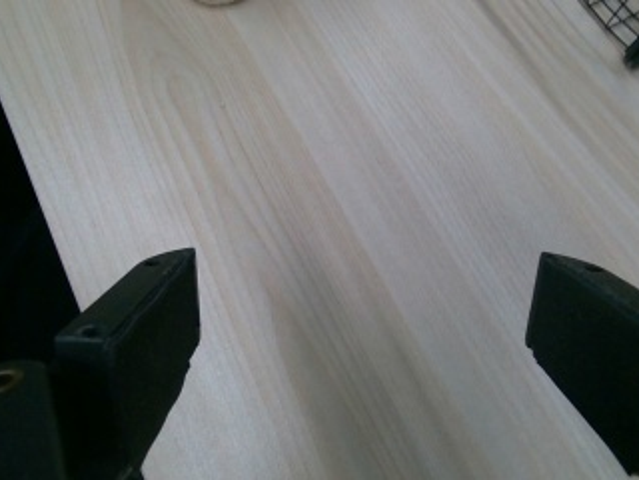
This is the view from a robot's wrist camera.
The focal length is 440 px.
distance from the spot at [234, 195] to the spot at [348, 145]? Measure in meters.
0.050
Report the depth value at the spot at [348, 145]. Measure in meters.
0.177
Could you estimate how far the spot at [534, 281] is from the camera? Measure in meters.
0.161
Looking at this photo, what's the depth of the spot at [484, 185]? Measure in meters.
0.170
the camera and the spot at [234, 195] less than 0.08 m apart?
no
What distance is the spot at [490, 95] from the camera at? Measure in meters.
0.179
Please report the distance between the lens and the spot at [72, 235]. Measure in meters.
0.174
